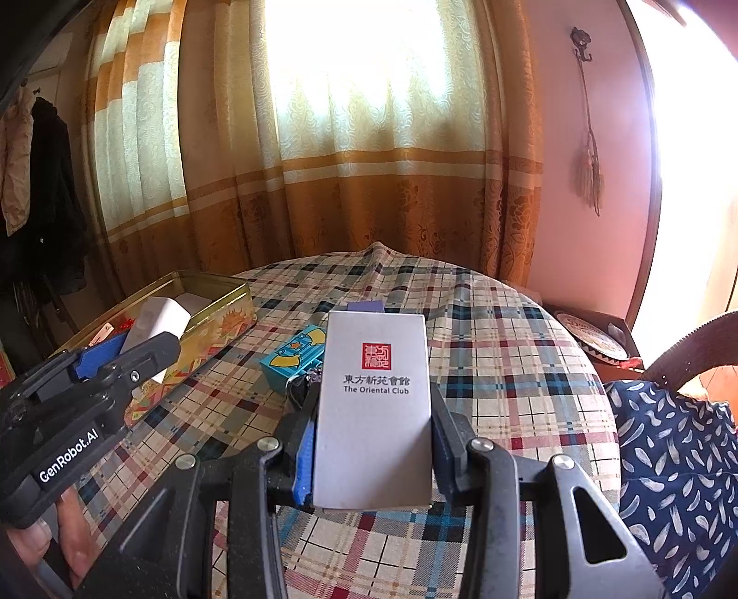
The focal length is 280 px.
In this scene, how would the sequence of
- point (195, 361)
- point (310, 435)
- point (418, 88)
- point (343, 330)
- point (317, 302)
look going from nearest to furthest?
point (310, 435) < point (343, 330) < point (195, 361) < point (317, 302) < point (418, 88)

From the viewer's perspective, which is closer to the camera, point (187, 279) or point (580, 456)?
point (580, 456)

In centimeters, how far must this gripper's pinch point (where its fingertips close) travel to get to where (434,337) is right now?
15.1

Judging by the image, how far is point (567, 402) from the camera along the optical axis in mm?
166

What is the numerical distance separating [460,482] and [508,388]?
14.9cm

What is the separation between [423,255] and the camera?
2.228 feet

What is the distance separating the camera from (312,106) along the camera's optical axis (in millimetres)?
568

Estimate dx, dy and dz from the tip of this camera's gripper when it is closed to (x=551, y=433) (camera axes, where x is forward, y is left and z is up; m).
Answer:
(0.019, -0.117, -0.040)

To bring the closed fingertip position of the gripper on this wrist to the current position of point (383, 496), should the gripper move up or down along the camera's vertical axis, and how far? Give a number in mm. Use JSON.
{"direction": "down", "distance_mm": 23}

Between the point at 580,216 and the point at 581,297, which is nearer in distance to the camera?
the point at 580,216

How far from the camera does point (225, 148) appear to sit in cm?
62.5

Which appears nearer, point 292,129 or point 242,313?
point 242,313

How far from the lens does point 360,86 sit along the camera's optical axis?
517 mm

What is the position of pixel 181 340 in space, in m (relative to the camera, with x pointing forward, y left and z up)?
(0.225, 0.182, -0.022)

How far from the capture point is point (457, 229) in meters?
0.646

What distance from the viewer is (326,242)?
752 millimetres

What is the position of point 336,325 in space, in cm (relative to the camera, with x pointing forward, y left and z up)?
(11.2, 1.4, -0.3)

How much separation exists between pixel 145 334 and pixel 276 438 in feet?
0.357

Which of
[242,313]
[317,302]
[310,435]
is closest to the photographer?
[310,435]

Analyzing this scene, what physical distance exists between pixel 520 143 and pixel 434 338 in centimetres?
48.6

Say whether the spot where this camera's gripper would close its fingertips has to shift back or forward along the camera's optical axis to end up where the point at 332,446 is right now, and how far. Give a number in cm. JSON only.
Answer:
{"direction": "back", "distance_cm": 4.0}

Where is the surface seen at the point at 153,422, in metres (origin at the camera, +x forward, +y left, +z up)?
(0.186, 0.198, -0.095)

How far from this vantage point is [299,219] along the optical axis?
69.8 cm

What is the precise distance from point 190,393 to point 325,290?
0.220 m

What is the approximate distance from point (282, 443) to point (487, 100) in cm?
65.8

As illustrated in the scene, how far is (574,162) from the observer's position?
53.4 centimetres

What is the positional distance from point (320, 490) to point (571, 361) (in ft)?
0.738
